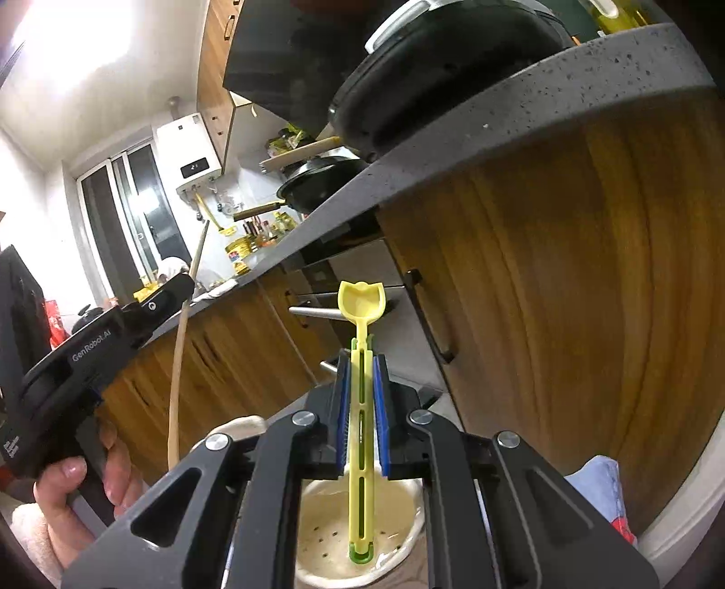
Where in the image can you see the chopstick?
(179, 349)

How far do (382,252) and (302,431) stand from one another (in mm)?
348

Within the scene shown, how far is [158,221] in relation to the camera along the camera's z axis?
5.187 ft

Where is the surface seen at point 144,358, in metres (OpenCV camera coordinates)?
(-1.009, 0.288, 1.002)

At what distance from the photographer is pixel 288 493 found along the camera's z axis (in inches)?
2.01

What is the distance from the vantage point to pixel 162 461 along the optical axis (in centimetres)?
98.5

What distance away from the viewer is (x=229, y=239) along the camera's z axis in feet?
5.309

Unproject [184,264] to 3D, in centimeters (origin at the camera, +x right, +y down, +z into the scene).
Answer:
(-104.0, -19.2, 141.4)

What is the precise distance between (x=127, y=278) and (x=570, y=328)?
2.212m

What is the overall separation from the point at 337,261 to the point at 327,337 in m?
0.378

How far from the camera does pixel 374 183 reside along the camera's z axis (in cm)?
29.6

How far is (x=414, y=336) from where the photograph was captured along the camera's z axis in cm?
44.7

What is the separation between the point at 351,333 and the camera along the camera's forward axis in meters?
0.660

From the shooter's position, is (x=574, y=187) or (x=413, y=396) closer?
(x=413, y=396)

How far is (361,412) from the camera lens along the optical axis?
0.105 m

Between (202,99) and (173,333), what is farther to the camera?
(202,99)

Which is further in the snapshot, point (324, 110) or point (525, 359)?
point (324, 110)

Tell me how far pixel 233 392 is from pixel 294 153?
1.132 m
